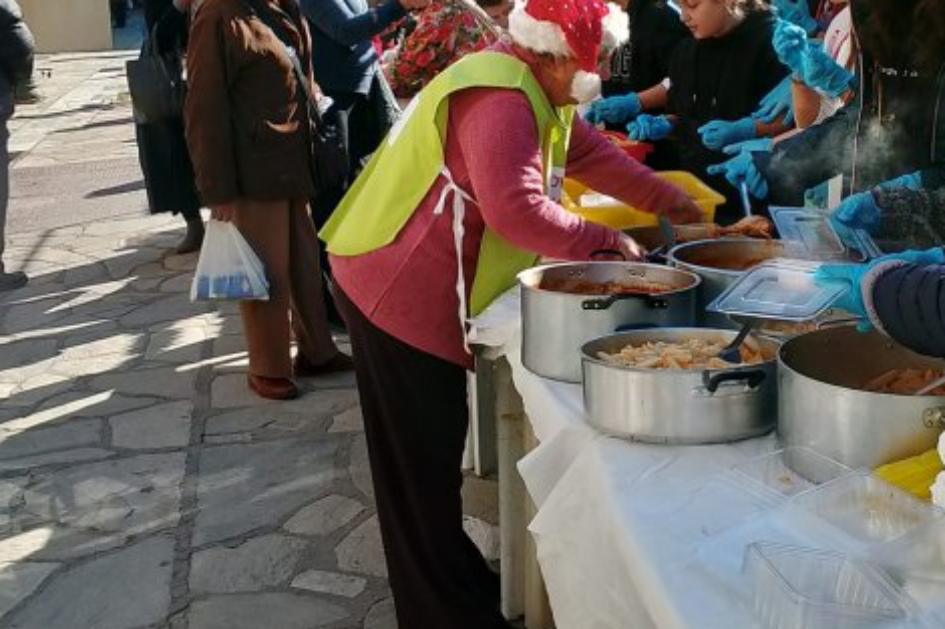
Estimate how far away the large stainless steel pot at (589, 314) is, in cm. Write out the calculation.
Endpoints: (519, 319), (698, 319)
Physical span ≈ 35.9 cm
Span in pixels = 698 − 519 = 179 px
Focal length ≈ 1420 px
Distance from the camera = focal length × physical span / span in pixels = 1420 × 35.9 / 179 = 284.8 cm
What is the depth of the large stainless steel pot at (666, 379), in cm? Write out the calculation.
Endpoints: (581, 385), (776, 385)
Physical span ≈ 33.7 cm
Span in pixels = 776 − 581 = 195 px
Distance from the camera = focal length × physical span / span in pixels = 1420 × 33.7 / 195 = 245.4 cm
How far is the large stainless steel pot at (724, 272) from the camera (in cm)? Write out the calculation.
Endpoints: (669, 253), (783, 253)
Physical span ≈ 26.4 cm
Span in pixels = 783 − 669 = 114 px
Distance from the camera = focal length × physical span / span in pixels = 1420 × 26.4 / 114 = 328.8 cm
